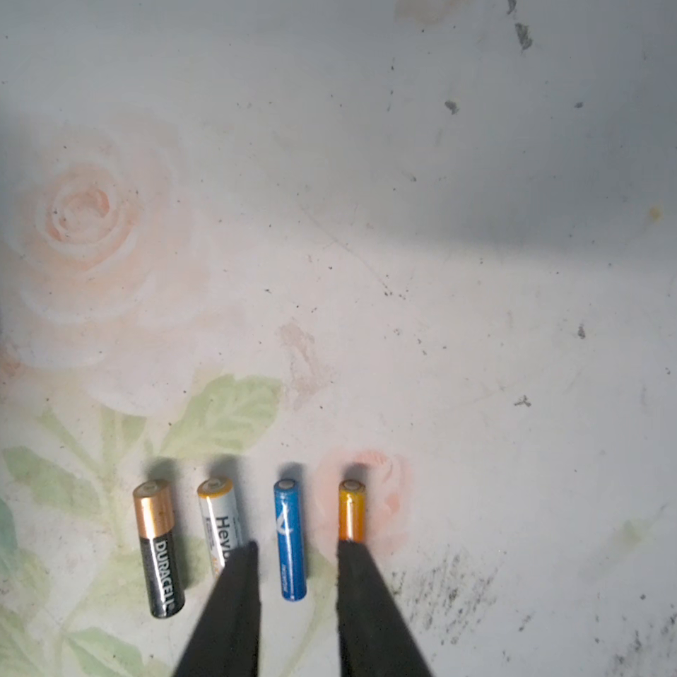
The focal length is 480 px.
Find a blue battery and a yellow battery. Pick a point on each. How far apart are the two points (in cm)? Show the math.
Blue battery: pixel (287, 487), depth ~ 18.5 cm
Yellow battery: pixel (352, 490), depth ~ 18.4 cm
Gap across the image ~ 2.5 cm
Depth gap = 18.5 - 18.4 = 0.1 cm
Total distance = sqrt(gap across the image**2 + depth gap**2) = sqrt(2.5**2 + 0.1**2) = 2.5 cm
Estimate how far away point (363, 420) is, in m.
0.187
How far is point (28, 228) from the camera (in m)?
0.189
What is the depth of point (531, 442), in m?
0.184
